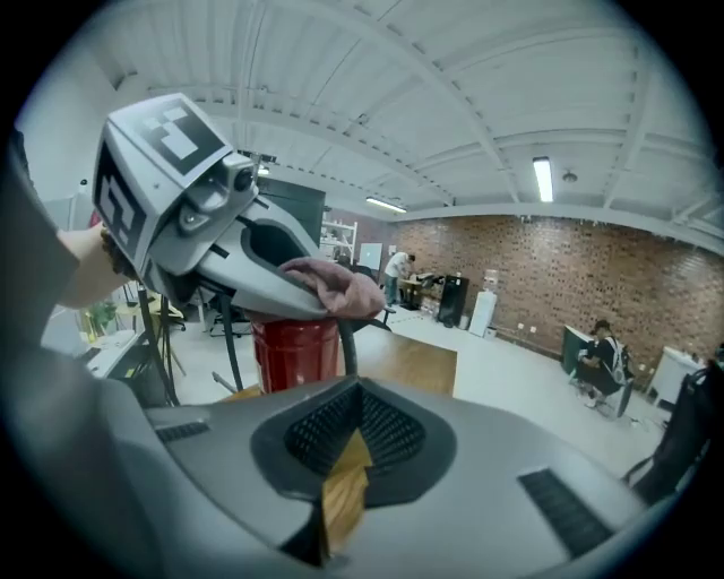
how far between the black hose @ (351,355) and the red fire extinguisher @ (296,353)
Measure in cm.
approx. 6.2 centimeters
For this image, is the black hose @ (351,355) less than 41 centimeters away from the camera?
yes
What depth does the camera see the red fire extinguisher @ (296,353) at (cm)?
approx. 18.0 centimeters
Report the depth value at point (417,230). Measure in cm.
approx. 453.5 centimeters
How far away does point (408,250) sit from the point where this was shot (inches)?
approx. 187.8 inches
